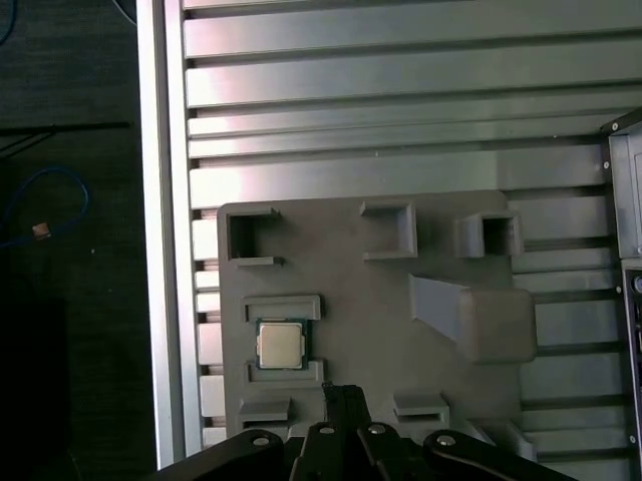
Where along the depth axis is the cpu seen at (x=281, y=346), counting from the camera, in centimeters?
28.2 centimeters
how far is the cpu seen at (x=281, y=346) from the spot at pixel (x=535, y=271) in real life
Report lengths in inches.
7.9 inches
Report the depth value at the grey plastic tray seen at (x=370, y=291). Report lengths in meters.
0.295 meters
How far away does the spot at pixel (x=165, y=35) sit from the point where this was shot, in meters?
0.315 meters
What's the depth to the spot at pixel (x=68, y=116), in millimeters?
1197 millimeters
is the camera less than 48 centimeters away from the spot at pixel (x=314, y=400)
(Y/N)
Y
